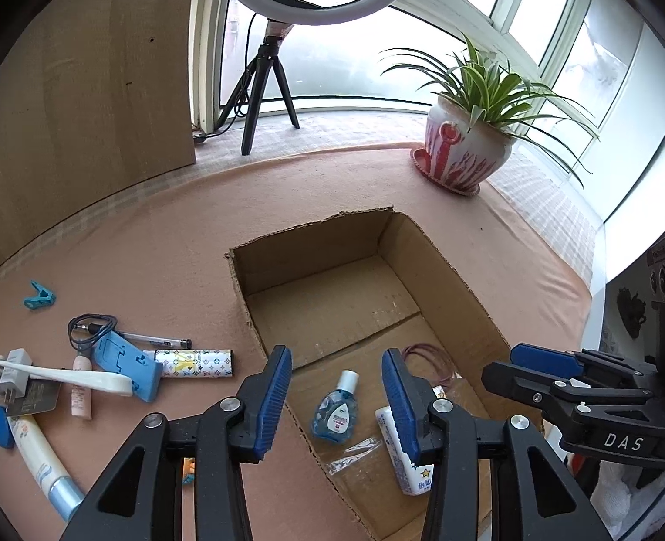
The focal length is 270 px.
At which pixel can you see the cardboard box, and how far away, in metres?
(318,243), 0.233 metres

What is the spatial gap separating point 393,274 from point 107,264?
1.045 ft

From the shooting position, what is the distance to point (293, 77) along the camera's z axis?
46.8 cm

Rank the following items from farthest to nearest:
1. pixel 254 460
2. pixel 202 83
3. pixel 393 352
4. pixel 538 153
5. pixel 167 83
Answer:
1. pixel 538 153
2. pixel 202 83
3. pixel 167 83
4. pixel 393 352
5. pixel 254 460

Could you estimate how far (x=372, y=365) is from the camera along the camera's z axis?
0.218m

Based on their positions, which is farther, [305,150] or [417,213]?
[305,150]

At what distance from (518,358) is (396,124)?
614mm

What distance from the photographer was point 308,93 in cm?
51.8

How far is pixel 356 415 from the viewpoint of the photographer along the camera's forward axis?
0.188m

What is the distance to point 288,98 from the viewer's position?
0.399 m

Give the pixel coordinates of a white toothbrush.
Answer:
(65,374)

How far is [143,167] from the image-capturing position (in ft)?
0.961

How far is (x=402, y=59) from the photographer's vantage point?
563 mm

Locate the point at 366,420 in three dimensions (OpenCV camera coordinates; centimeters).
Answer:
(2.6, 11.8, 18.7)

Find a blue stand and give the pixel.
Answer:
[126,365]

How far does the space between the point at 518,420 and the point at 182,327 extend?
0.787 ft

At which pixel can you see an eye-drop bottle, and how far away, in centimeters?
[338,415], 16.9 centimeters

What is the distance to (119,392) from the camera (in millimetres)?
133

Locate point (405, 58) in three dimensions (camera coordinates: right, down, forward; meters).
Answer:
(0.201, -0.605, 0.566)

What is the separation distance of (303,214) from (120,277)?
0.732 ft

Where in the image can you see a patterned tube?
(195, 363)

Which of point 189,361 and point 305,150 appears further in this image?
point 305,150

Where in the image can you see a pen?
[155, 341]
